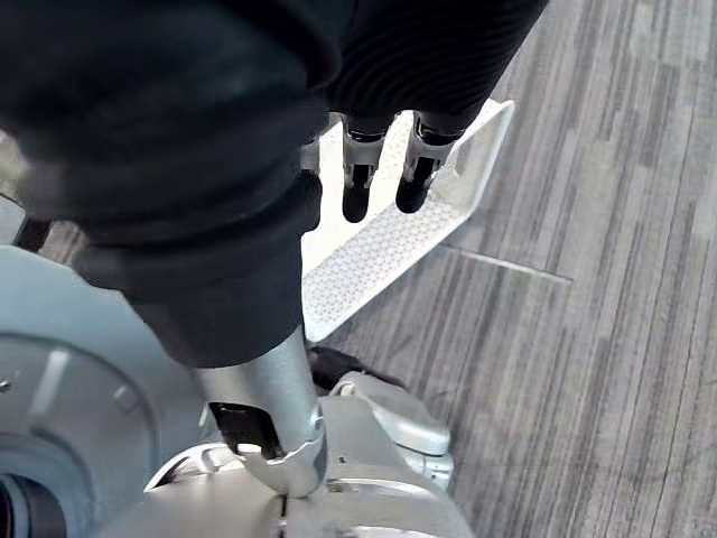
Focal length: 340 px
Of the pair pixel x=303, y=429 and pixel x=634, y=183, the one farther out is pixel x=634, y=183.
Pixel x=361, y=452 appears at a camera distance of 15 cm.
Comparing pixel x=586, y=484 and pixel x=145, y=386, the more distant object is pixel x=586, y=484.
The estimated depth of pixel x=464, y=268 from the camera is 62 cm.
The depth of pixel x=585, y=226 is 62 cm.
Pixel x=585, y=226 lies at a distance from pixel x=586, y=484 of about 43 cm.
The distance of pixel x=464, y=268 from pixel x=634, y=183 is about 36 cm.
